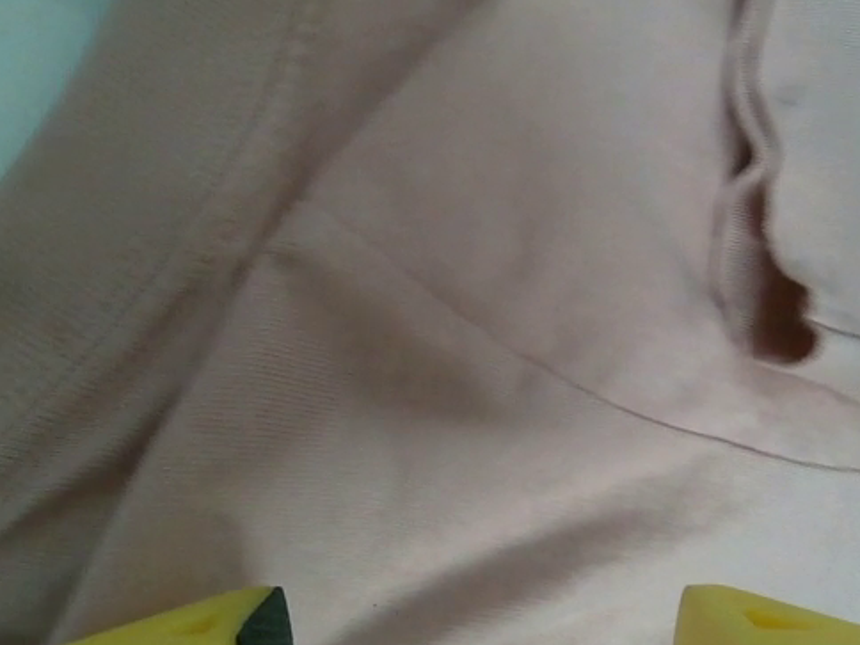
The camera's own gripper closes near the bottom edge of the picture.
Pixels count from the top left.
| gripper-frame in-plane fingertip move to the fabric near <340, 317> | left by 22 mm; up by 31 mm |
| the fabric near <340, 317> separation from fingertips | 50 mm |
